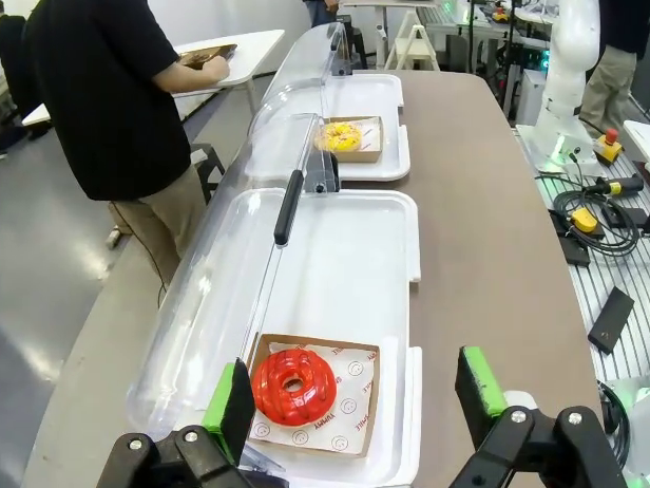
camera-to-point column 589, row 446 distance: 70 mm
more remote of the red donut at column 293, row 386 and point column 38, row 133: point column 38, row 133
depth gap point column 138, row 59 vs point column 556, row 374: 237 mm
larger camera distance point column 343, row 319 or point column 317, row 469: point column 343, row 319
